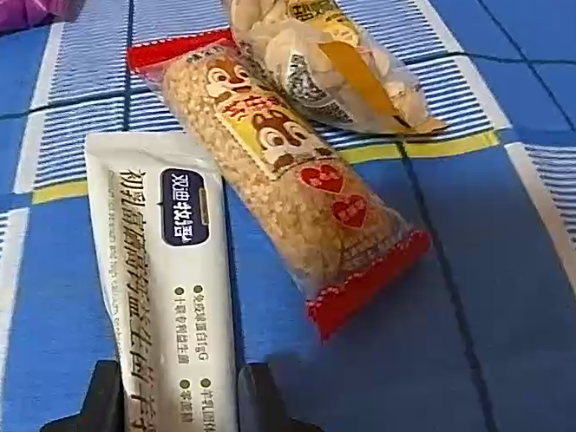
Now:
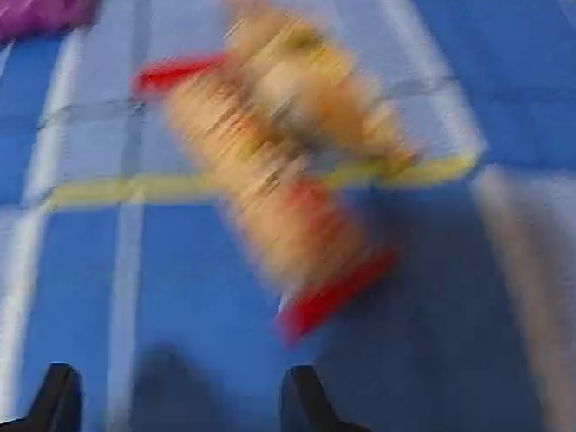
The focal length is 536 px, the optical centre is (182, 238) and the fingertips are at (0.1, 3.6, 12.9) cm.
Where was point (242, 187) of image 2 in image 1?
[250, 171]
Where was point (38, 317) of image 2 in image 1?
[23, 326]
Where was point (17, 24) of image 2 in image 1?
out of view
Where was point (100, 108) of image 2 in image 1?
[85, 101]
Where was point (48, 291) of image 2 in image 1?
[33, 298]
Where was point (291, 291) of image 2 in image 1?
[318, 281]
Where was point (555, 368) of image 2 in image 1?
out of view
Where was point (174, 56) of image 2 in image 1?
[164, 41]
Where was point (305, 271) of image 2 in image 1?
[331, 260]
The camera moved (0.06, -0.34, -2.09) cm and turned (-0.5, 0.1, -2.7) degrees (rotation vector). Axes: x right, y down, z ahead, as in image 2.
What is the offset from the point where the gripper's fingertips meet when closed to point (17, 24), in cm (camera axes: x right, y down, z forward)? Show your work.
In image 1: out of view, so can't triangulate
Depth by eye: about 26.7 cm
Right of the camera: about -9.0 cm
Down from the camera: about -11.7 cm
From the fingertips = (right, down, depth) - fingertips = (-9.0, -11.7, 26.7) - (0.1, 3.6, 12.9) = (-9.1, -15.3, 13.8) cm
Between the fingers? no
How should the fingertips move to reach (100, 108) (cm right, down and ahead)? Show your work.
In image 1: (85, 101)
Lens distortion: too large to triangulate
Depth by eye: about 23.9 cm
Right of the camera: about -3.8 cm
Down from the camera: about -6.0 cm
From the fingertips = (right, down, depth) - fingertips = (-3.8, -6.0, 23.9) - (0.1, 3.6, 12.9) = (-3.9, -9.6, 11.0) cm
Between the fingers? no
